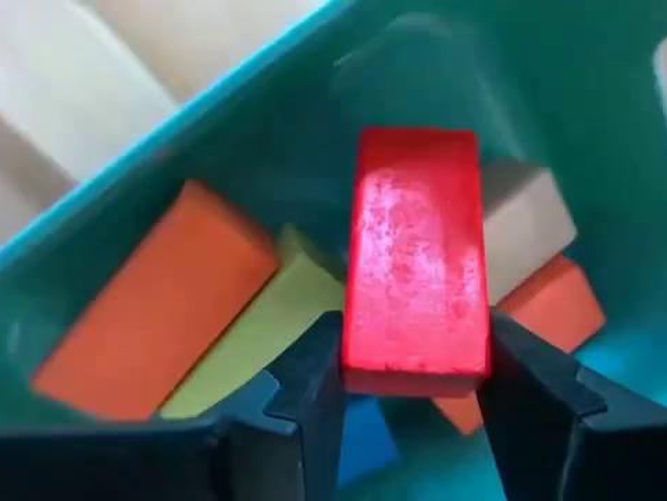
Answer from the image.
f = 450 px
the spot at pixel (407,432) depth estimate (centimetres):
17
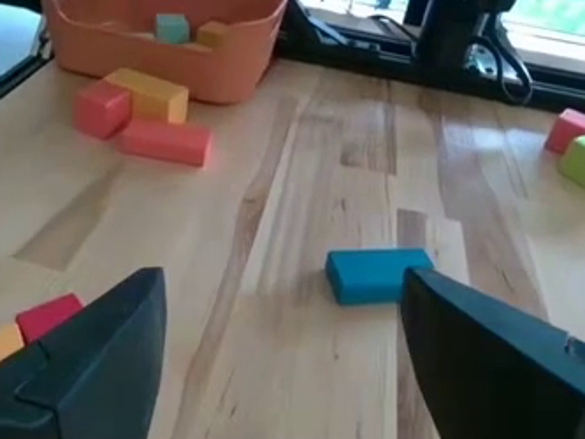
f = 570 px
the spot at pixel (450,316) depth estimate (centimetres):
9
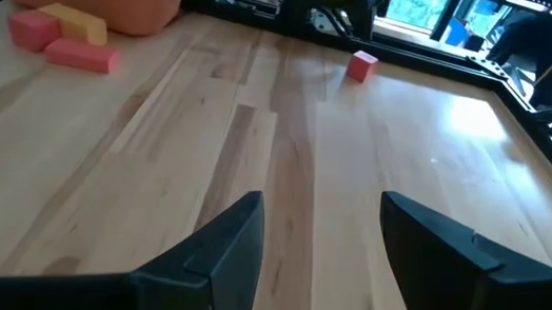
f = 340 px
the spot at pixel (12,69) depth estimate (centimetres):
34
